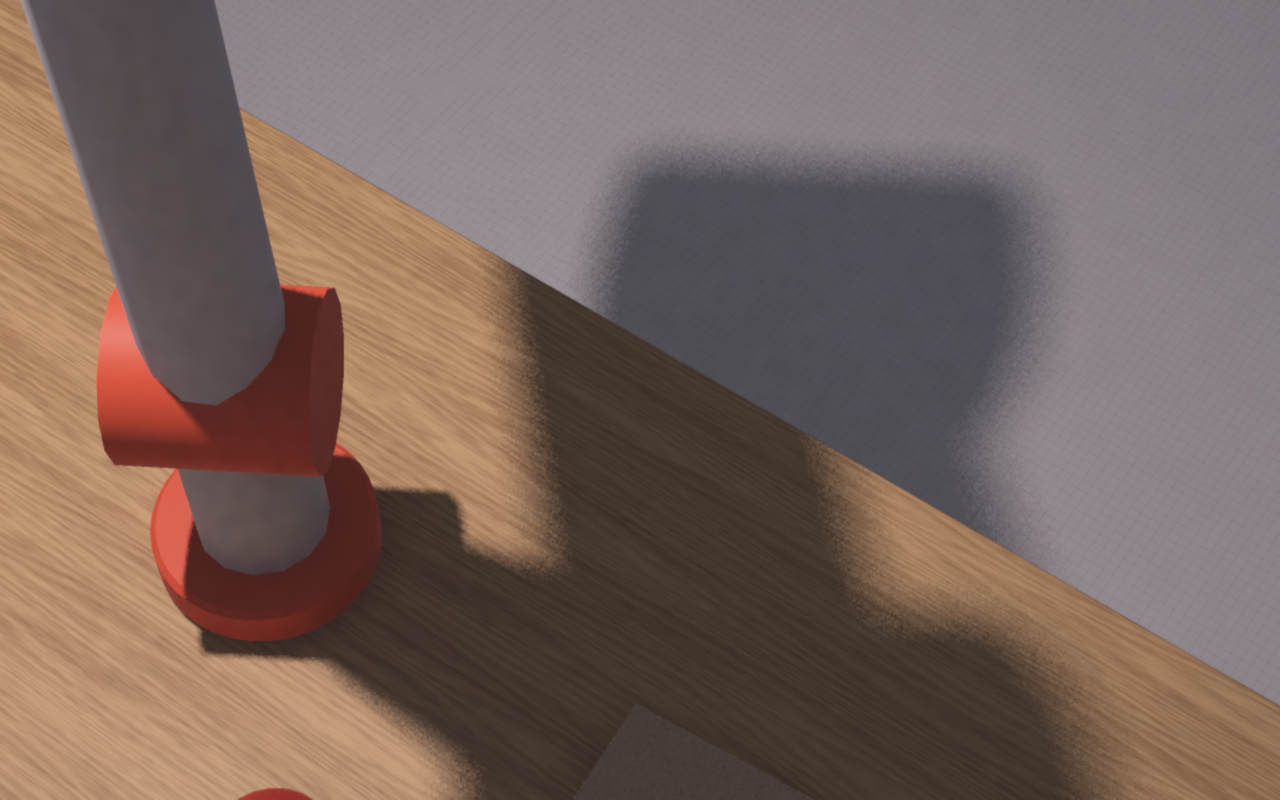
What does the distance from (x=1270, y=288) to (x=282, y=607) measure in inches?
52.58

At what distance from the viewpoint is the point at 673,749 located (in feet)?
4.403

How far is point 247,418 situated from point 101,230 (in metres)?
0.150

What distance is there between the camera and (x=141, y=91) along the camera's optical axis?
1025 millimetres

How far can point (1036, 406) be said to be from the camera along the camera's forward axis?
2.282m

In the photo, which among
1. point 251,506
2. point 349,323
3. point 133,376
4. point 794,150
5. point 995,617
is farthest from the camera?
point 794,150

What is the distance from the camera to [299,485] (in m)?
1.344

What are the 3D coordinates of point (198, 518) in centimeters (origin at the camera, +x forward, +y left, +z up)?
(136.6, 26.5, -7.1)

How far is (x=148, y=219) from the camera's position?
110.2 centimetres

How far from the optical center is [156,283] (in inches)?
45.16

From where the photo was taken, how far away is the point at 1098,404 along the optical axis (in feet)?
7.492

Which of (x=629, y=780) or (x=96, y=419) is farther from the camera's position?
(x=96, y=419)

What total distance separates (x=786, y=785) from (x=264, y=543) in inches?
13.49

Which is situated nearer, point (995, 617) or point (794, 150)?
point (995, 617)

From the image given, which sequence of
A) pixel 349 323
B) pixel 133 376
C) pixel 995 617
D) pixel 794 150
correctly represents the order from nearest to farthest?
pixel 133 376 < pixel 995 617 < pixel 349 323 < pixel 794 150

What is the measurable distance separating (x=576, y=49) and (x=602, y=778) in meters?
1.368

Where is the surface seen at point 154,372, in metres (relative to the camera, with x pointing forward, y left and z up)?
(1.231, 0.263, 0.015)

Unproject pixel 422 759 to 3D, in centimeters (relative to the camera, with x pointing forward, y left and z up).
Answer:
(136.4, 13.0, -21.5)

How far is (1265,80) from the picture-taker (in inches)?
99.40

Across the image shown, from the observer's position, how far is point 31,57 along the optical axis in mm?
1680

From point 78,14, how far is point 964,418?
1424 millimetres

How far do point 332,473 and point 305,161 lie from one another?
290 mm

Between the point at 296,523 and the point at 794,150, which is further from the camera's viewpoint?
the point at 794,150
